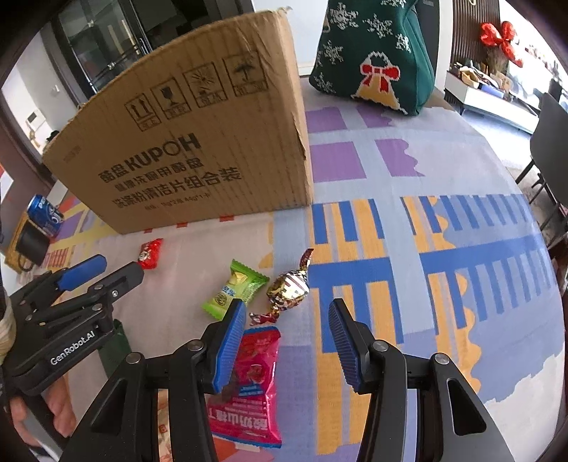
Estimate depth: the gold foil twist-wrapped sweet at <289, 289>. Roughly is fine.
around 13 cm
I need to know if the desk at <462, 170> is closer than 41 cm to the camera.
yes
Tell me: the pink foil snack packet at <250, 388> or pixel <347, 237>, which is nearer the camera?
the pink foil snack packet at <250, 388>
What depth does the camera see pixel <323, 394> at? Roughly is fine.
around 11 cm
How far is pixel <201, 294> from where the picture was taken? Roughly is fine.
around 16 cm
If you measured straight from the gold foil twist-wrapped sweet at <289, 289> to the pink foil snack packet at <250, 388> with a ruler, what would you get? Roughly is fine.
around 7 cm
